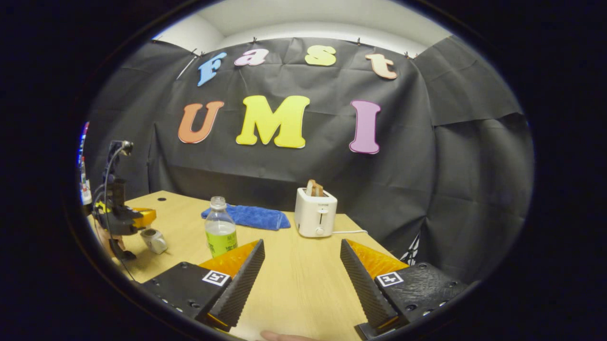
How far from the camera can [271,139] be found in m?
0.744

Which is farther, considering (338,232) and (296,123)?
(296,123)

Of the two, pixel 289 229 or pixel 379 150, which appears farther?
pixel 379 150

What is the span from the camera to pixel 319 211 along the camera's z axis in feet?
1.592

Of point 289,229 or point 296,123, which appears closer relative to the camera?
point 289,229

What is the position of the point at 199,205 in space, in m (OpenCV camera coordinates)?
(-0.500, 0.177, 0.621)

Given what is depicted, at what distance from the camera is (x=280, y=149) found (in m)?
0.737

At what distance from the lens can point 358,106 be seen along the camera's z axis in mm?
674

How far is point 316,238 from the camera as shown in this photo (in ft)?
1.632

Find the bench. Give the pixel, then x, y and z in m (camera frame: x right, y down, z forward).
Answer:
(304, 280), at (0.003, 0.276, 0.269)

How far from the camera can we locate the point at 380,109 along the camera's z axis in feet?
2.153

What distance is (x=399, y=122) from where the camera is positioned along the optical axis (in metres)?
0.646

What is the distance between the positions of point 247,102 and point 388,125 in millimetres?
741

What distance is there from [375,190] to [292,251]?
1.628 ft

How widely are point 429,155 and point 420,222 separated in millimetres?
387

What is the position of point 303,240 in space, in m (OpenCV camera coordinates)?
(-0.001, 0.263, 0.481)

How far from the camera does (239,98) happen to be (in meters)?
0.772

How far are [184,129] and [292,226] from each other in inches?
34.35

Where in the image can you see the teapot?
[154, 241]
